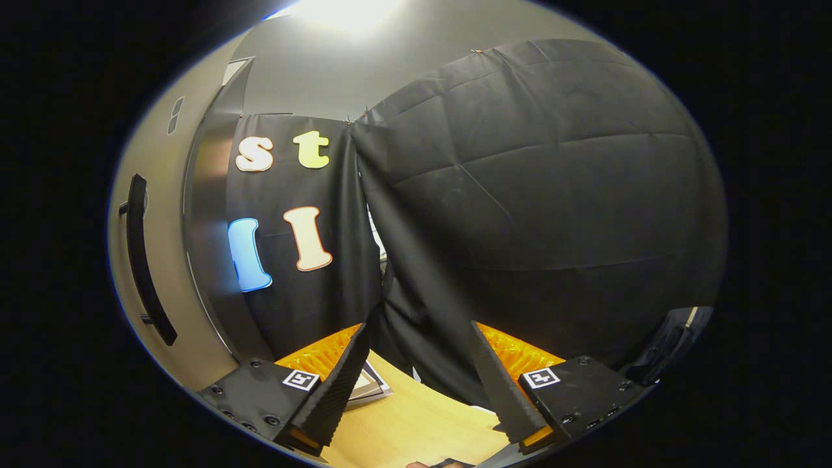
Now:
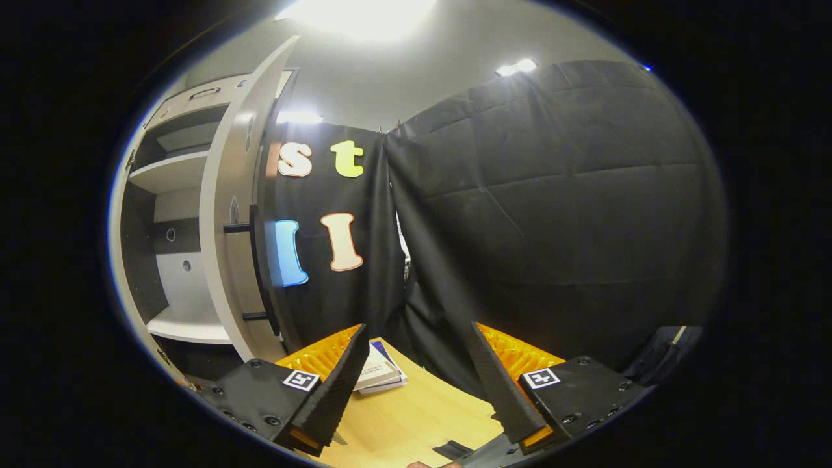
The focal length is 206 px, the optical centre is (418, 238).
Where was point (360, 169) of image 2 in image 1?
[325, 159]
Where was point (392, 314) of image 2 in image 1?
[372, 314]
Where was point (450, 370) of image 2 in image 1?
[442, 371]
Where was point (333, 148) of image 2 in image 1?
[295, 140]
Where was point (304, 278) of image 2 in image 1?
[268, 281]
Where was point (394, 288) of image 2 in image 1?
[370, 286]
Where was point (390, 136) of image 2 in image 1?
[358, 124]
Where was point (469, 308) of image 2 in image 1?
[455, 303]
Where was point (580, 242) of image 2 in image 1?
[576, 219]
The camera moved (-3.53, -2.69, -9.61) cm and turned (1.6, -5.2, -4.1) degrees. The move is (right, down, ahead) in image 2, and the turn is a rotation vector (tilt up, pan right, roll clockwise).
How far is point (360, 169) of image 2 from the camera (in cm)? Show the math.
Same point in image 1: (325, 159)
Lens distortion: too large to triangulate
Estimated depth: about 108.9 cm
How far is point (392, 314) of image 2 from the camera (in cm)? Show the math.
Same point in image 1: (372, 314)
Lens distortion: too large to triangulate
Estimated depth: about 101.9 cm
